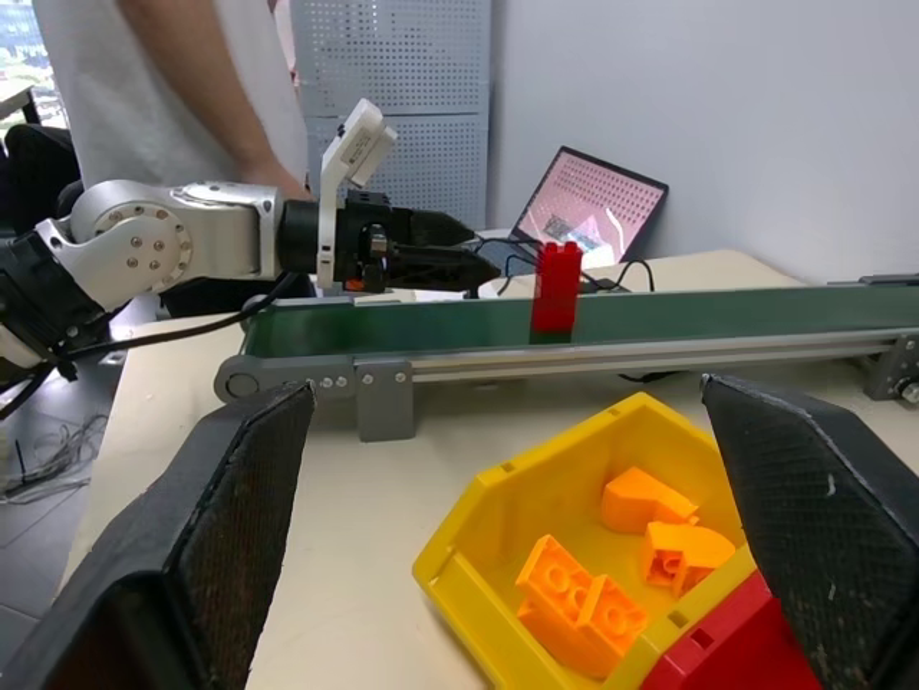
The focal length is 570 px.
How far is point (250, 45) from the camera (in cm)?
72.2
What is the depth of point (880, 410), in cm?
49.0
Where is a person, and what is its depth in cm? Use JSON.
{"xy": [174, 86], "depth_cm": 65.9}
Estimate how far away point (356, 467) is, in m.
0.41
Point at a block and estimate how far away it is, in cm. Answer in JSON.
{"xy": [554, 289], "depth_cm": 42.7}
